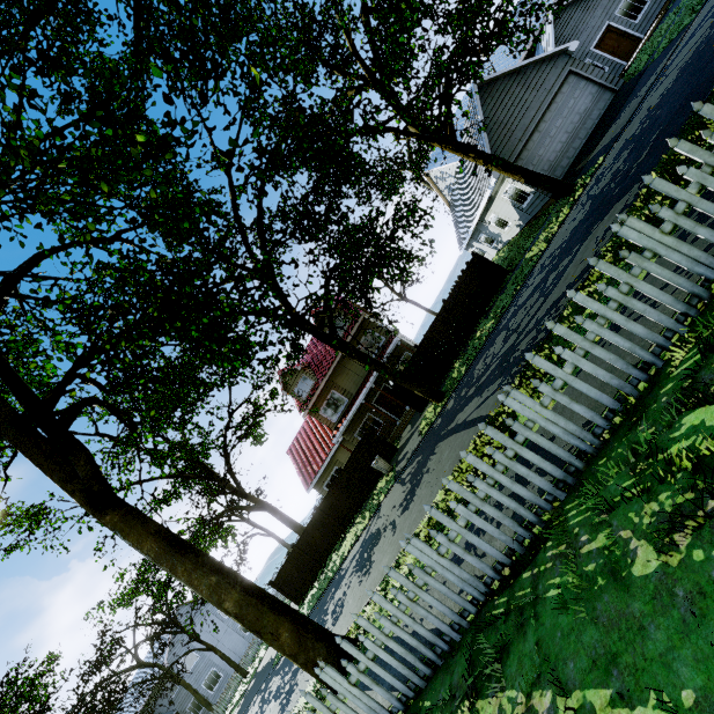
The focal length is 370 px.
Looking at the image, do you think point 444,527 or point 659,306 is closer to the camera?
point 659,306

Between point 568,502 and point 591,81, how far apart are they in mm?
22098

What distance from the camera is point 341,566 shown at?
1653cm

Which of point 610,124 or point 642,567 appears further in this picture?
point 610,124

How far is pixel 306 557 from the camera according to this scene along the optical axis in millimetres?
22001

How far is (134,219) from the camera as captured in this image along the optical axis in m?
6.34

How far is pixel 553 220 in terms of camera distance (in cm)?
1519

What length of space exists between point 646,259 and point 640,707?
137 inches

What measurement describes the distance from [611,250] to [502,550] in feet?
19.3

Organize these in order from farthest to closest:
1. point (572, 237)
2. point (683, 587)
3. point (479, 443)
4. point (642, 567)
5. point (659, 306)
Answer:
1. point (572, 237)
2. point (479, 443)
3. point (659, 306)
4. point (642, 567)
5. point (683, 587)

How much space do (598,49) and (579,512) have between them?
2941 centimetres

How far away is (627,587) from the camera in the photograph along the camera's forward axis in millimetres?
2538

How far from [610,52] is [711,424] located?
1147 inches

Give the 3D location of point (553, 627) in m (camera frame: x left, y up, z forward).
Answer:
(-1.55, -2.13, 2.96)

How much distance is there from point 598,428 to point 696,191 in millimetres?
2426

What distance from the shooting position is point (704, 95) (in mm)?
7526

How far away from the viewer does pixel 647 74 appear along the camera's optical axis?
49.1ft

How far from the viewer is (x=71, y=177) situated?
20.4 feet

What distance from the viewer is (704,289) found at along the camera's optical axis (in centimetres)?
354

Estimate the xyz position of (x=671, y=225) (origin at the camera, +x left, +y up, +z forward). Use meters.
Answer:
(-3.02, 1.26, 3.56)

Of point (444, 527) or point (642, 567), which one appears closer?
point (642, 567)

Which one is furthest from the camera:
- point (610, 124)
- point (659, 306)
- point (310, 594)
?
point (310, 594)

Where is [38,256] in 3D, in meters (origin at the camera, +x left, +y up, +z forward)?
(11.19, 3.54, 12.86)
